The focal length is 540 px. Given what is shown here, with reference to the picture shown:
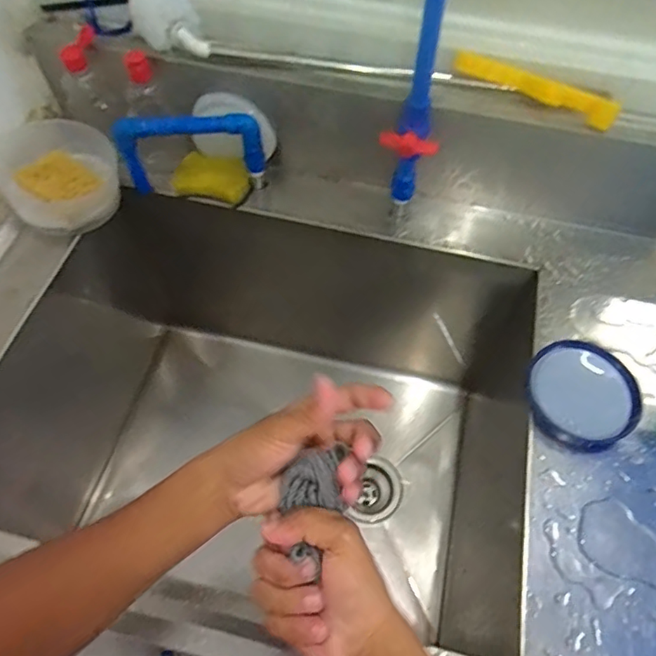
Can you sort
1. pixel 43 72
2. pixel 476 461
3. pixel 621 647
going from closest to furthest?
pixel 621 647, pixel 43 72, pixel 476 461

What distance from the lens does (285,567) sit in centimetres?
36.4

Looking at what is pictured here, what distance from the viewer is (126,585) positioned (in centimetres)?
38.5

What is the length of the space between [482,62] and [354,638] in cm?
61.1

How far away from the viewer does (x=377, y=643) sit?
342 mm

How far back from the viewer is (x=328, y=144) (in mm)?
734

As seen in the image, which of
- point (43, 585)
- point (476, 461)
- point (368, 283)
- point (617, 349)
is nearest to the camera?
point (43, 585)

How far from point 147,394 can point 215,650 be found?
2.005ft

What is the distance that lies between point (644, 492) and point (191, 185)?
66.3 cm

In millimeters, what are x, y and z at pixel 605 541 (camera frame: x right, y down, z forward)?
(277, 214, 529)

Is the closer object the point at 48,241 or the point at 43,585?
the point at 43,585

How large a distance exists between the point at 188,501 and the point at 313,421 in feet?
0.371

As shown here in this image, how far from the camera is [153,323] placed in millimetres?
1067

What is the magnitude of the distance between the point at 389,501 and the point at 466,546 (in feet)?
0.482

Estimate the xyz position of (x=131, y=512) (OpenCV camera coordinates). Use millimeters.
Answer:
(-142, 133, 391)

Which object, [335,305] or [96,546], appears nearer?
[96,546]

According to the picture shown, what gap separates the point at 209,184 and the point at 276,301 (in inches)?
18.16

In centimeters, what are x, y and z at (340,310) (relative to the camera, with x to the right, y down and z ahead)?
(3.0, -4.1, 126.4)

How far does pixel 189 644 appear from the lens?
467mm

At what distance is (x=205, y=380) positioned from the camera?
1.068 meters

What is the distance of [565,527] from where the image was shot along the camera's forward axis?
0.535 m

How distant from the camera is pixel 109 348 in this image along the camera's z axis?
972mm

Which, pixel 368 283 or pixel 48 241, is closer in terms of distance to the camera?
pixel 48 241
